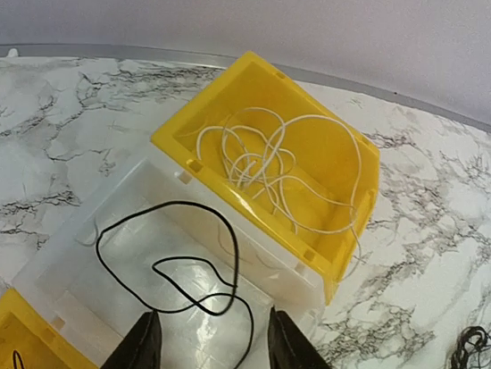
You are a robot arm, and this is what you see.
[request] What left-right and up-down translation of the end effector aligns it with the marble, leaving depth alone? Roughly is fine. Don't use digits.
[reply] left: seventeen centimetres and up: two centimetres
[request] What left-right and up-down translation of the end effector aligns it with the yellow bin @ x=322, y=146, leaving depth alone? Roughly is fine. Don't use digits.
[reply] right: ten centimetres and up: zero centimetres
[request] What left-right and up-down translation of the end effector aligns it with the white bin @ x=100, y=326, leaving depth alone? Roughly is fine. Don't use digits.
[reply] left: nine centimetres and down: ten centimetres
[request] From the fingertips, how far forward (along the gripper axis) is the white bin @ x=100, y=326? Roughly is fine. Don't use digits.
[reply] seven centimetres
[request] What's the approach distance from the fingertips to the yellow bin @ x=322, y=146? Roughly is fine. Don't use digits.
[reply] seventeen centimetres
